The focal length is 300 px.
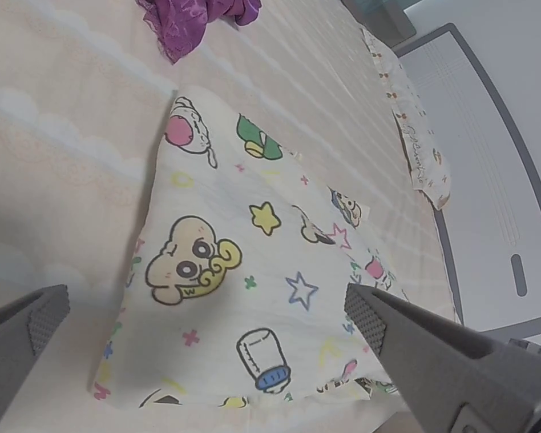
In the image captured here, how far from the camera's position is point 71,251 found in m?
0.126

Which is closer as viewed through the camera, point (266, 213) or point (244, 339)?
point (244, 339)

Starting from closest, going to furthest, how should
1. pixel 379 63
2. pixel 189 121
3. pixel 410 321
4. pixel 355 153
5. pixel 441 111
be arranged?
pixel 410 321
pixel 189 121
pixel 355 153
pixel 379 63
pixel 441 111

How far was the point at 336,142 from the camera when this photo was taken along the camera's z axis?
0.454 meters

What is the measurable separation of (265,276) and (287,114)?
9.42 inches

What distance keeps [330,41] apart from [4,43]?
0.722m

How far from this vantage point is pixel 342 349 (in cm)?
19.0

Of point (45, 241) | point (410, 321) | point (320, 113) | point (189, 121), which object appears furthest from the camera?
point (320, 113)

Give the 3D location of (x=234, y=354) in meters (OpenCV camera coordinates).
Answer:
(-0.015, 0.065, 0.137)

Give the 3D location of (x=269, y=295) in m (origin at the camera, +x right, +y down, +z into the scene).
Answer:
(0.000, 0.043, 0.163)

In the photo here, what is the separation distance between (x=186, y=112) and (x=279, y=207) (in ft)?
0.291

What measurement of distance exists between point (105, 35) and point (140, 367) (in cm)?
20.7

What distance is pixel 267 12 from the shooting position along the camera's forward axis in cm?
40.1

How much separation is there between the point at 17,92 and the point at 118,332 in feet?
0.441

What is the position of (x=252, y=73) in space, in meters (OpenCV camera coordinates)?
(-0.016, -0.159, 0.307)

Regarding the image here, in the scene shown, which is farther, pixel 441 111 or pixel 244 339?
pixel 441 111

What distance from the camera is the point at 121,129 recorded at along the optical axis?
16.2cm

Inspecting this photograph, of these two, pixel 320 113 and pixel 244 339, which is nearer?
pixel 244 339

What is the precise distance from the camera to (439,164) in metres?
0.986

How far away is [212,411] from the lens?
6.60 inches

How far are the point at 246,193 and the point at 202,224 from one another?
4.0 centimetres

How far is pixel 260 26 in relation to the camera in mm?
362

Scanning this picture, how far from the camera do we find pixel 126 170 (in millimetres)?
161
